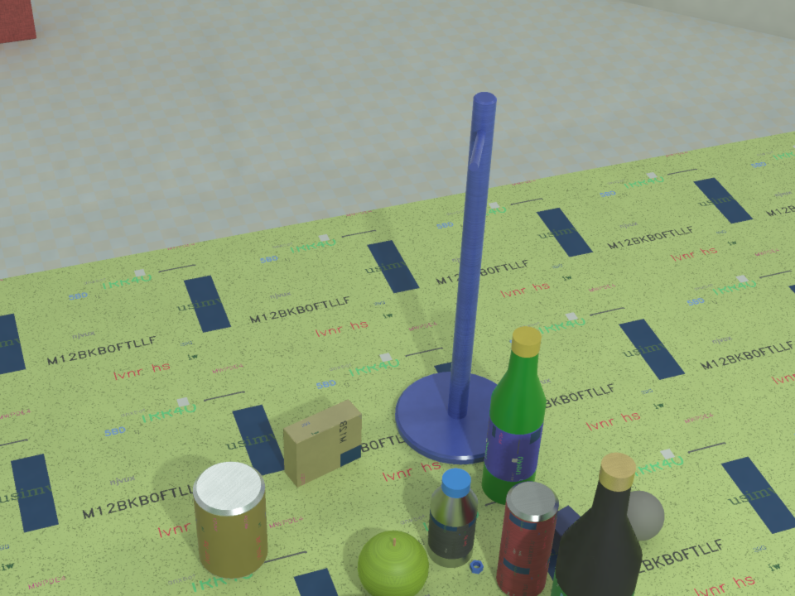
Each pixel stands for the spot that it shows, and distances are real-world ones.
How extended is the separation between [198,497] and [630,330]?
0.66 meters

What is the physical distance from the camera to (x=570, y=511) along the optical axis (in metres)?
1.44

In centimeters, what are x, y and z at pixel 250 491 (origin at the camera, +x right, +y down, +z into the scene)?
(-15.1, 19.8, 134.6)

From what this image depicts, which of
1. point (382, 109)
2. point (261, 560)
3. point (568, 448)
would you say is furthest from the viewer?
point (382, 109)

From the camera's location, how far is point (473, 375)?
1.63 meters

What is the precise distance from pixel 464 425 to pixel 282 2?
3.07 metres

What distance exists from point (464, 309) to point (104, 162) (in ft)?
7.78

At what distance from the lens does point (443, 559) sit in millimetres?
1410

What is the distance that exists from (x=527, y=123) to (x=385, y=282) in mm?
2160

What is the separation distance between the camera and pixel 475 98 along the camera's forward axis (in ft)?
4.25

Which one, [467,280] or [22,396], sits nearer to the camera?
[467,280]

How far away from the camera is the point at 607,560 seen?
1.17m

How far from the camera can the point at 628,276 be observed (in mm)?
1812

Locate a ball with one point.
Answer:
(645, 515)

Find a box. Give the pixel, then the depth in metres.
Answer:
(322, 443), 1.477 metres

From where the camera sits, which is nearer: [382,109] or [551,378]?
[551,378]

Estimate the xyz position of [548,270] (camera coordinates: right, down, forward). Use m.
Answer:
(0.209, -0.038, 1.817)

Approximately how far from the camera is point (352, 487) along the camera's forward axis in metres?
1.50

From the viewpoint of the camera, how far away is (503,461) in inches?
56.86
